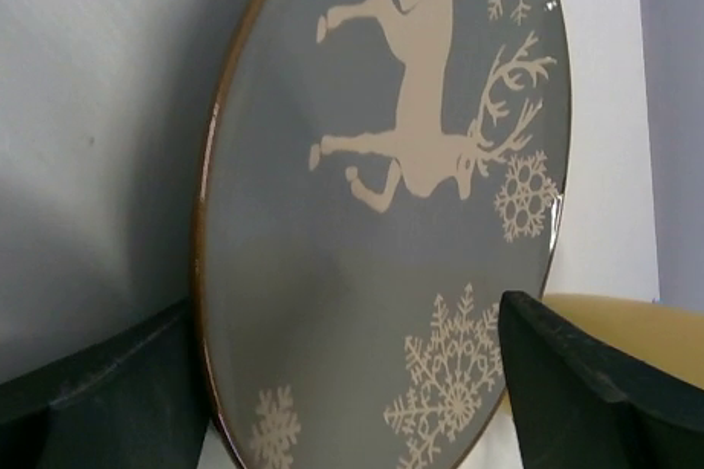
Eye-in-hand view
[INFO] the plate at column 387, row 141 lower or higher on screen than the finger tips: Higher.
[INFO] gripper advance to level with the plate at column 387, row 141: 61 mm.
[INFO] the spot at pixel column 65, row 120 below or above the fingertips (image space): Above.
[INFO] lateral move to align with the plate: Right 6 mm.
